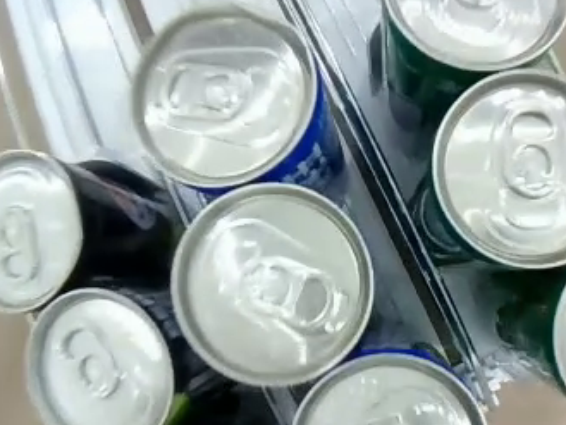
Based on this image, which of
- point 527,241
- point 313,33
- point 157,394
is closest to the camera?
point 527,241

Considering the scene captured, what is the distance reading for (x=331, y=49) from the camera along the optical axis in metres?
0.299

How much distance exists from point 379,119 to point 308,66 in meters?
0.137

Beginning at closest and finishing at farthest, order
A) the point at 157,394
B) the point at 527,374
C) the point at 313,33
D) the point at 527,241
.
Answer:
the point at 527,241 → the point at 157,394 → the point at 527,374 → the point at 313,33

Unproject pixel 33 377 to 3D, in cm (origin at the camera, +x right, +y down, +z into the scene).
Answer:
(-8.2, 5.1, 18.4)

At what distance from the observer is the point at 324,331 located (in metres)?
0.154

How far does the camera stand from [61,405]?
0.183 metres

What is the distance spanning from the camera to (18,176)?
192 millimetres

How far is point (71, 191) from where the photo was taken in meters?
0.189

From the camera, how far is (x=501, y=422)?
27.6 cm

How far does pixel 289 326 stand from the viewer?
6.11 inches

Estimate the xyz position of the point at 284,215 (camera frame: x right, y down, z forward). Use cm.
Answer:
(0.0, 0.1, 15.9)

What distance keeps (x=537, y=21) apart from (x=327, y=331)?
0.100m

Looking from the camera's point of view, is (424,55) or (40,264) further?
(40,264)

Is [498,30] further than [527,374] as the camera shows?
No

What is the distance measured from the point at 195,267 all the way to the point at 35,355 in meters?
0.068

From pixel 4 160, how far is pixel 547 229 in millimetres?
168

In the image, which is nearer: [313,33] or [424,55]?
[424,55]

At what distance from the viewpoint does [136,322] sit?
0.179 m

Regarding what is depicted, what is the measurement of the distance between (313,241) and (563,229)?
6.4 cm

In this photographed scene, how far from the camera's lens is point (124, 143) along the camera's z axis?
31.2cm

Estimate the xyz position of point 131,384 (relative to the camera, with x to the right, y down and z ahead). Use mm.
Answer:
(-46, 50, 177)

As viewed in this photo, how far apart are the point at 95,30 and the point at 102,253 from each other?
173 mm
